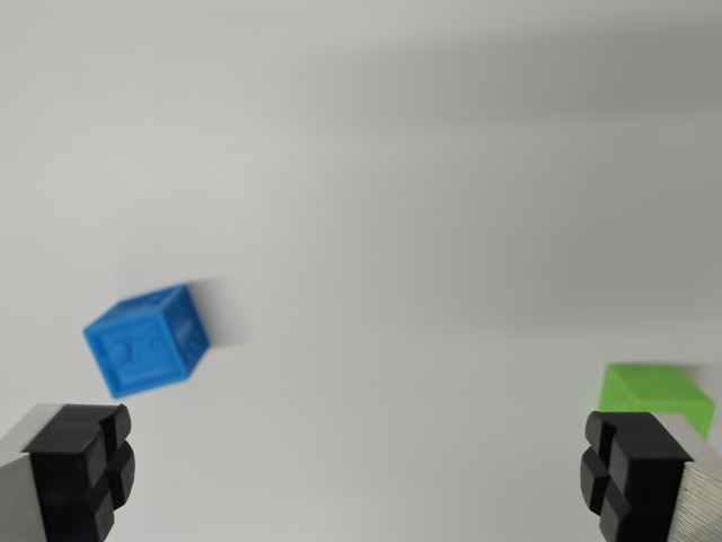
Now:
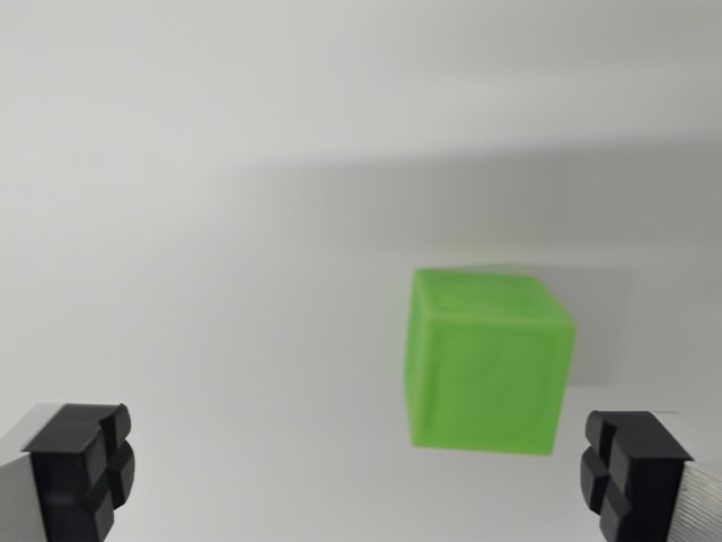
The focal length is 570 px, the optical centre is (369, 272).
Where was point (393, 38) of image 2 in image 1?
[601, 245]
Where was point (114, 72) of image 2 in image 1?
[448, 264]
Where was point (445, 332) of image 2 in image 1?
[645, 408]
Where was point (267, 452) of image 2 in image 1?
[508, 467]
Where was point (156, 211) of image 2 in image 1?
[460, 334]
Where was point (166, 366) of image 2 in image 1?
[454, 417]
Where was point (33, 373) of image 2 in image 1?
[378, 422]
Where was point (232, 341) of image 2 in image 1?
[494, 403]
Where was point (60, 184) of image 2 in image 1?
[410, 320]
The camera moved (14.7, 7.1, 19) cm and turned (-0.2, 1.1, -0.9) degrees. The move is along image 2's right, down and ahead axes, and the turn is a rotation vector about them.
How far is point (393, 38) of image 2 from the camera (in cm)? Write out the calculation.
In image 1: (601, 245)
Lens distortion: small
Corrected for the turn = (601, 245) rotated by (0.2, -1.1, 0.9) degrees = (589, 247)
Shift in y = 247 − 38 = 209 px
Pixels from centre = 247 − 272 = -25 px
Depth = (focal length × move down − pixels from centre × move ahead) / shift = (570 × 7.1 − (-25) × 19) / 209 = (4047 − (-475)) / 209 = 4522 / 209 = 21.6 cm
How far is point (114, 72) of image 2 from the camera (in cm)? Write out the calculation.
In image 1: (448, 264)
Lens distortion: small
Corrected for the turn = (448, 264) rotated by (0.2, -1.1, 0.9) degrees = (437, 263)
Shift in x = 437 − 114 = 323 px
Pixels from centre = 437 − 369 = 68 px
Depth = (focal length × move right − pixels from centre × move ahead) / shift = (570 × 14.7 − 68 × 19) / 323 = (8379 − 1292) / 323 = 7087 / 323 = 21.9 cm
